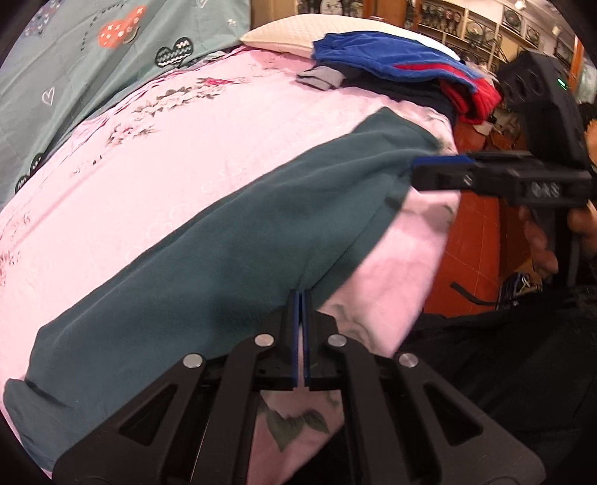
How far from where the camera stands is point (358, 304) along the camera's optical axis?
0.145 meters

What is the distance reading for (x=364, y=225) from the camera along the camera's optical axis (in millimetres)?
178

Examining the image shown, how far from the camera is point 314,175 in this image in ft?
0.637

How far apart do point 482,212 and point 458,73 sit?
4.598 ft

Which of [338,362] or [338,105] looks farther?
[338,105]

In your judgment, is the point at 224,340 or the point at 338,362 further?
the point at 224,340

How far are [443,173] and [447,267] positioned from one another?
1.152 m

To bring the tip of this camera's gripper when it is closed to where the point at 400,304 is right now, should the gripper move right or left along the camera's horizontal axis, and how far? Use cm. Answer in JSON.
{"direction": "right", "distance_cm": 7.1}

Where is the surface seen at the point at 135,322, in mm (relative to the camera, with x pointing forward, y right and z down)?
(124, -115, 60)

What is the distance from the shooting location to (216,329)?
0.437ft

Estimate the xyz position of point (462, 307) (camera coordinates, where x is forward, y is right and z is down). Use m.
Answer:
(0.876, 0.810, 0.348)

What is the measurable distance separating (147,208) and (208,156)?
99 mm

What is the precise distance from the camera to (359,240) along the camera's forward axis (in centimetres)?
17.2

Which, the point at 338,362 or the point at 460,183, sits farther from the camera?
the point at 460,183

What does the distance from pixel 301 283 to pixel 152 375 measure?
12.4 centimetres

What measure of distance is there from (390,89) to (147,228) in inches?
20.20

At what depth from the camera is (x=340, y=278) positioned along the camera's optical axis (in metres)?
0.156

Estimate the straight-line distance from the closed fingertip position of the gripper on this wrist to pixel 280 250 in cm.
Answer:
4.1

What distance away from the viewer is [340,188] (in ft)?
0.628

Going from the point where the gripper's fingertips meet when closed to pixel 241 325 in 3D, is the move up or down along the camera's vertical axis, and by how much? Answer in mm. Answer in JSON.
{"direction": "down", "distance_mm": 22}

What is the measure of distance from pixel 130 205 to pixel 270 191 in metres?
0.184

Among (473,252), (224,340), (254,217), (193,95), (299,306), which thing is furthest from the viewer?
(473,252)

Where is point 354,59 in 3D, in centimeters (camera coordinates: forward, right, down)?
(38.1, 12.4, -38.7)

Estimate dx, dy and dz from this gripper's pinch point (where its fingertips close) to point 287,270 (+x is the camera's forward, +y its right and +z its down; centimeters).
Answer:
(2.4, -0.7, -1.2)

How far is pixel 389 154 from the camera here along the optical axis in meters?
0.215

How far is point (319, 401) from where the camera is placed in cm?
10.9

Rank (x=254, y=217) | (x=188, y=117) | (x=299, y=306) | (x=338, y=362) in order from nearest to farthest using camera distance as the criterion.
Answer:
(x=338, y=362)
(x=299, y=306)
(x=254, y=217)
(x=188, y=117)
